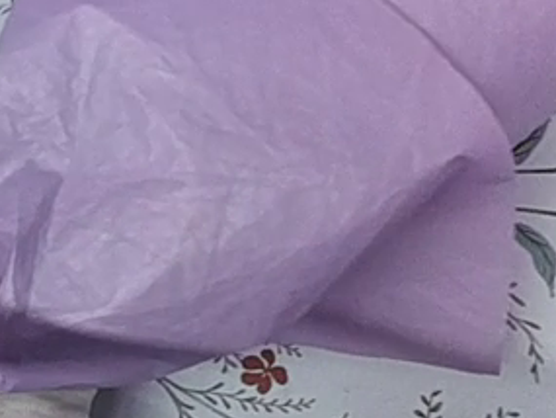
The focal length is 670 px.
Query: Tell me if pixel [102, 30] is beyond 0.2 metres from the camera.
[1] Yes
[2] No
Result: [2]
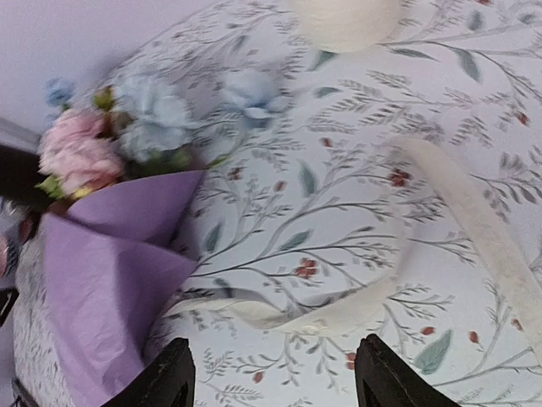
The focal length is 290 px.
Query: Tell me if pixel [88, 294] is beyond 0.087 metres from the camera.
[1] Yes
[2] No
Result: [1]
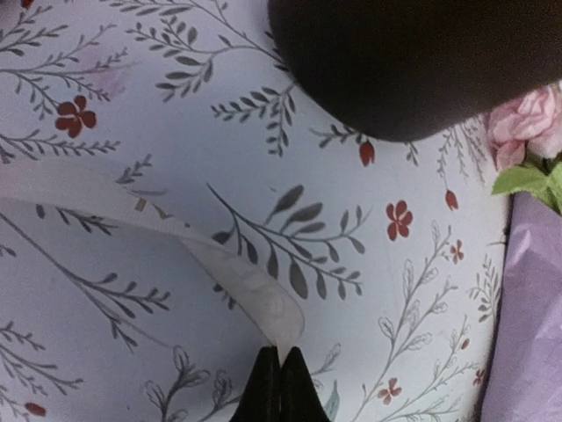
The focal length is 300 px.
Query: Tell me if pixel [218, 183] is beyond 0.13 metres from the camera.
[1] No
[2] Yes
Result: [1]
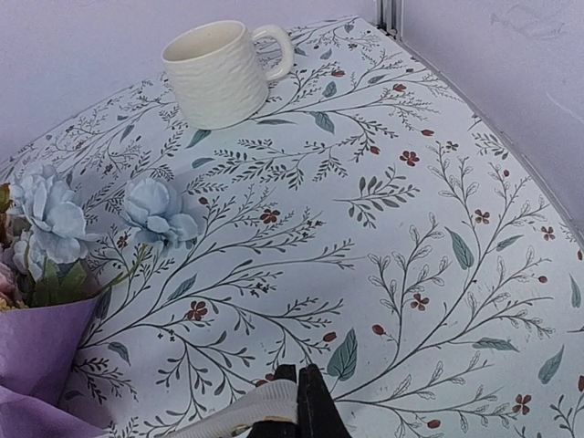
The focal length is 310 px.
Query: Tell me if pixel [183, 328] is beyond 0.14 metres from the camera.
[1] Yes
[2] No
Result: [1]
